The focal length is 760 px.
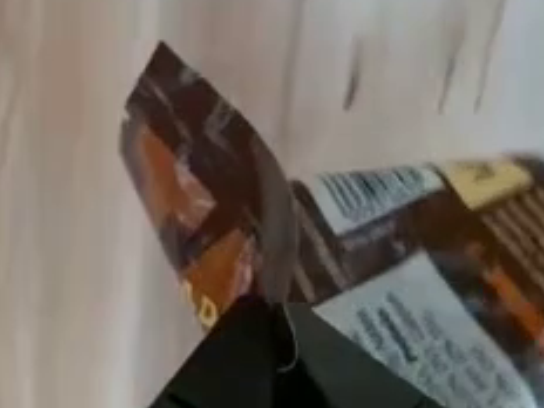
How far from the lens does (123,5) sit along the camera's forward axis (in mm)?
163

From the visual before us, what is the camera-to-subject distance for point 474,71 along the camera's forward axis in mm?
200

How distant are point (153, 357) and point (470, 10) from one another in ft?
0.395

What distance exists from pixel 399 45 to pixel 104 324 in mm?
102

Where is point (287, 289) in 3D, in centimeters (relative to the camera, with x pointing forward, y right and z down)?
(12.0, 0.2, 1.3)

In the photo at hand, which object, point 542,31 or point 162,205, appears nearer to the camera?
point 162,205

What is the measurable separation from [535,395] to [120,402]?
11.8 cm

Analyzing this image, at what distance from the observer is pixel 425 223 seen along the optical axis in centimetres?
13.7

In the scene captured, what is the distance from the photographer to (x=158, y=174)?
0.438 feet

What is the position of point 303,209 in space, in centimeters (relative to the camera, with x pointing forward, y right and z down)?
(13.0, 0.5, 0.1)

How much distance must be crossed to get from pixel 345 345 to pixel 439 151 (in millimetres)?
127

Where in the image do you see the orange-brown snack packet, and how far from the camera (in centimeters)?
(390, 280), 12.7 centimeters

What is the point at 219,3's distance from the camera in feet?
0.558

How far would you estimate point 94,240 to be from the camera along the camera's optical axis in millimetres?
183

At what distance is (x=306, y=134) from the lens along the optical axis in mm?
191

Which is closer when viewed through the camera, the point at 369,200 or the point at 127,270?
the point at 369,200

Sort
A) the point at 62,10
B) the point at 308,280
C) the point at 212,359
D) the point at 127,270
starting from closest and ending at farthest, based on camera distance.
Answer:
the point at 212,359 < the point at 308,280 < the point at 62,10 < the point at 127,270

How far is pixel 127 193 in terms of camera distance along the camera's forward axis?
0.181m
